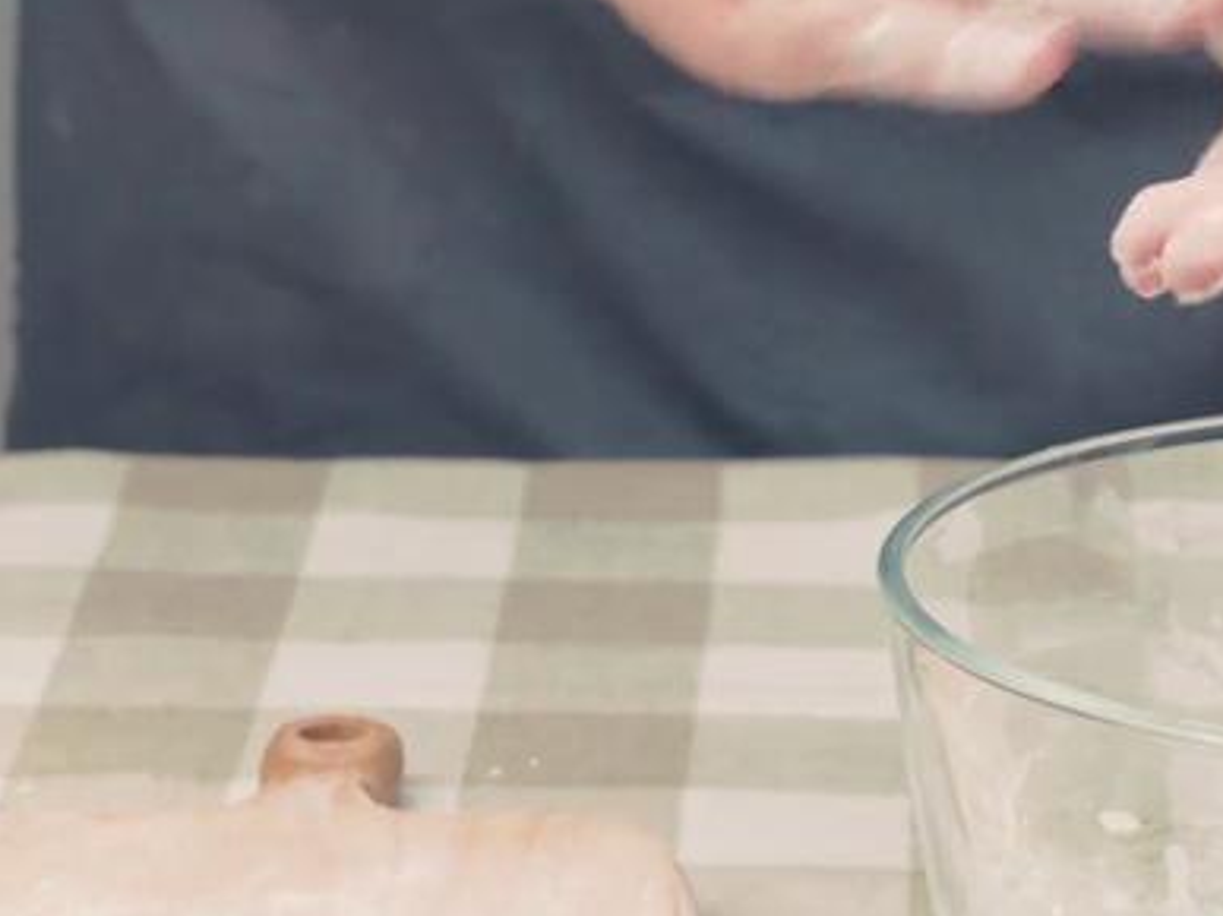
Prompt: Depth-wise, how much farther is the spot at pixel 96,263 than the cutting board handle at 336,756? Give it in metres. Digits only.
Response: 0.3

Prompt: What's the distance from my viewpoint to the spot at pixel 1044,630? Give it in metres. Digits only.
Response: 1.2

Prompt: In this picture, how far from the camera is the spot at pixel 1019,333? Give it in metres. Digits only.
Response: 1.4

Prompt: Please determine how far apart the cutting board handle at 336,756 and the spot at pixel 289,191 are. Give it in metres. Digits only.
Response: 0.3

Prompt: please estimate depth for the spot at pixel 289,191
Give it in metres. Digits only.
Response: 1.4

